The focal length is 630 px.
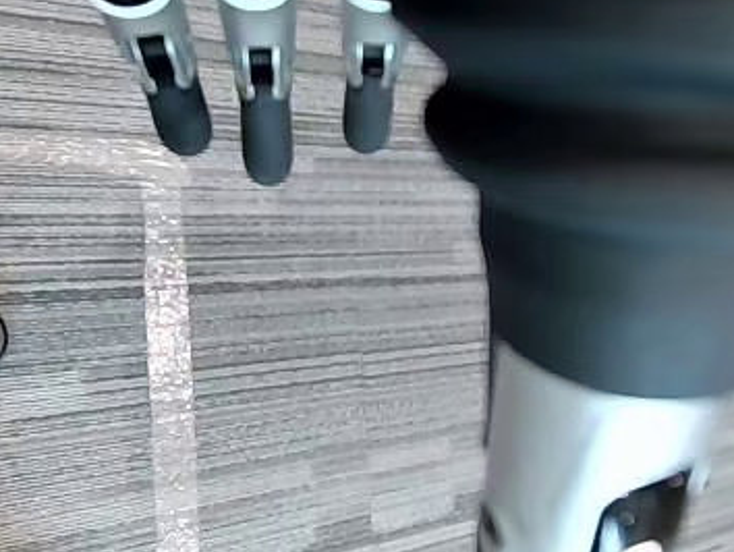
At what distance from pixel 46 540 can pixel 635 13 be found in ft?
1.989

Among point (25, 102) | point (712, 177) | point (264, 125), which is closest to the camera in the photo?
point (712, 177)

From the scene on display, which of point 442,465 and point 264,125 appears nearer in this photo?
point 264,125

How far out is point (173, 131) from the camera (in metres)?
0.156

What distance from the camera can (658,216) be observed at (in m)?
0.055

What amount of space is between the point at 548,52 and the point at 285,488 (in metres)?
0.633

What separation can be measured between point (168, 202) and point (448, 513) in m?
0.472

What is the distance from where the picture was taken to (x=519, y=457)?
0.079 metres

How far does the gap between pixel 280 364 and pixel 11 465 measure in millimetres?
255

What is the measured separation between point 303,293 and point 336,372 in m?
0.093

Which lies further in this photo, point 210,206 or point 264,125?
point 210,206

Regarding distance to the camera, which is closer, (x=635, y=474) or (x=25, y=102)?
(x=635, y=474)

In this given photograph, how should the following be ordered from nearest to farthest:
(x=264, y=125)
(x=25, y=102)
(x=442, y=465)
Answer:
(x=264, y=125) → (x=25, y=102) → (x=442, y=465)

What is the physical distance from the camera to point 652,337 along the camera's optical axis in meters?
0.063

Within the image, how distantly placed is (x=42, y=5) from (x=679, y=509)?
2.056 ft

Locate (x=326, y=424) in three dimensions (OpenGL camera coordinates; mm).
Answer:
(-43, -157, -661)

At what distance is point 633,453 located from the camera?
0.070 m

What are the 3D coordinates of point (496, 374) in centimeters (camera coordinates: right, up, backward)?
(1.6, -1.2, -7.9)

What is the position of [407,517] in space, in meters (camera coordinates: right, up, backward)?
(0.045, -0.270, -0.706)

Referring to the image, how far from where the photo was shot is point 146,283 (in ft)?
1.889

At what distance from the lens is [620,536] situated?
3.02 inches

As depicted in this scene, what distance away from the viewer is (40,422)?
52.3 cm

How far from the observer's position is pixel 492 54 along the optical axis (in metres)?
0.056
